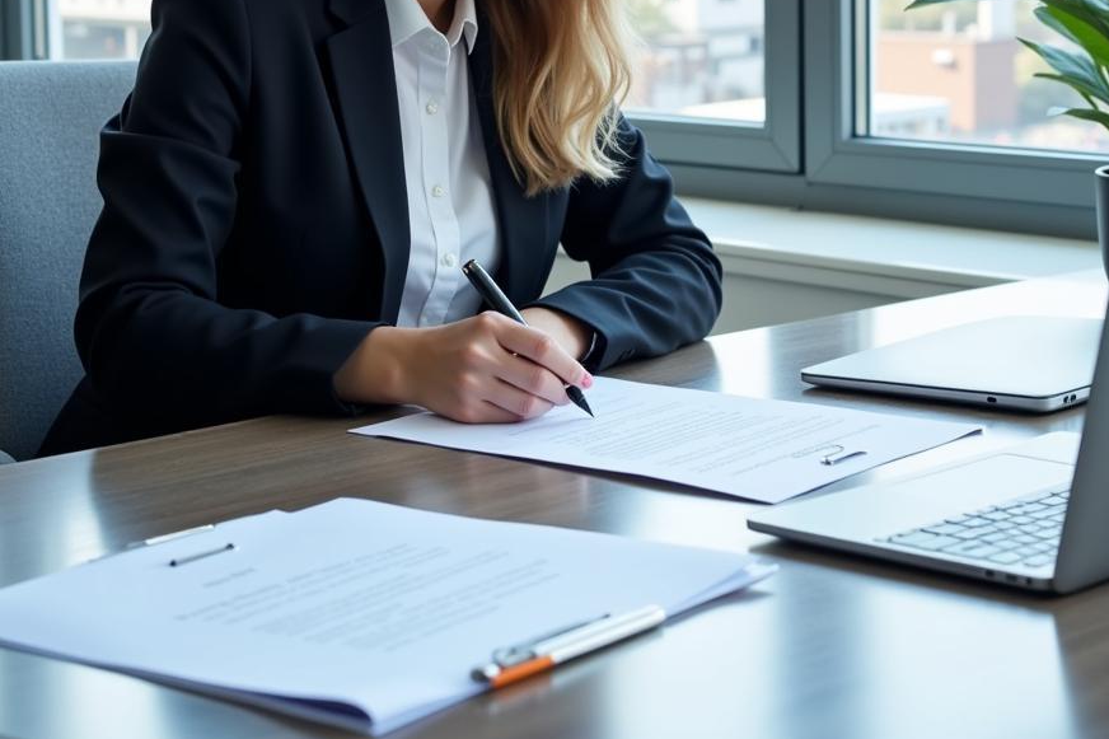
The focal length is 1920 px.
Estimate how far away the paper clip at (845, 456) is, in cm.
126.4
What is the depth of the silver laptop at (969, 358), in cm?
154.2
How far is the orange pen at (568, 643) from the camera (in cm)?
88.6
